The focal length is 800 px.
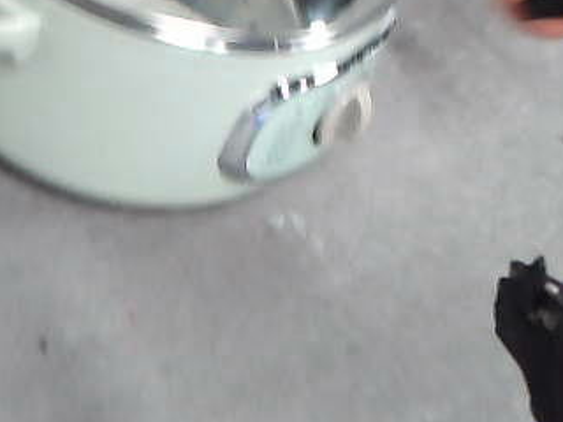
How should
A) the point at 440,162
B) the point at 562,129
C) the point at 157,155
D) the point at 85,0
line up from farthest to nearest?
the point at 562,129 → the point at 440,162 → the point at 157,155 → the point at 85,0

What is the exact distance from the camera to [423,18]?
0.605 metres

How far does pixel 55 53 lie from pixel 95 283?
0.124m

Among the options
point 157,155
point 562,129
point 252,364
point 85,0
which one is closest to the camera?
point 85,0

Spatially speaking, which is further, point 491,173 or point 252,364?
point 491,173

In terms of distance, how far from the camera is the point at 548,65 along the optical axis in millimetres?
623

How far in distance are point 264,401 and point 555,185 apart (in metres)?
0.271

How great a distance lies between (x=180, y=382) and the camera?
1.244ft

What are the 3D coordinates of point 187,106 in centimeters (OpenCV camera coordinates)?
(-4.0, -4.4, 33.3)

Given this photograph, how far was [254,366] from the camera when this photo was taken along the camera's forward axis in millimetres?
397

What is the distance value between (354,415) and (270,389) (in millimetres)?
44

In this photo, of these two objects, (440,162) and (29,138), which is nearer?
(29,138)

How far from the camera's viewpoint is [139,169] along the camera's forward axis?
0.366 m

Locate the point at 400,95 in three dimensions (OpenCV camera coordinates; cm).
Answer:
(8.1, -7.9, 54.5)

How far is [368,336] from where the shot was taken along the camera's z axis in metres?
0.431

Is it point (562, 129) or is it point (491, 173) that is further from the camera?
point (562, 129)

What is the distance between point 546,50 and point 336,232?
0.934 ft

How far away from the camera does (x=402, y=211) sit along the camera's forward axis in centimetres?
48.7

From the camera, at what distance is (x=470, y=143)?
544 mm

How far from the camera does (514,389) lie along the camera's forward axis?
44.7 centimetres

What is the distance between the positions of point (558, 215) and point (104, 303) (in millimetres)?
305

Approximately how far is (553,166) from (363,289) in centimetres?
19.5

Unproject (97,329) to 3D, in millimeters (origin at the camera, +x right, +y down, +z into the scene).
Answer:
(-86, 55, 377)
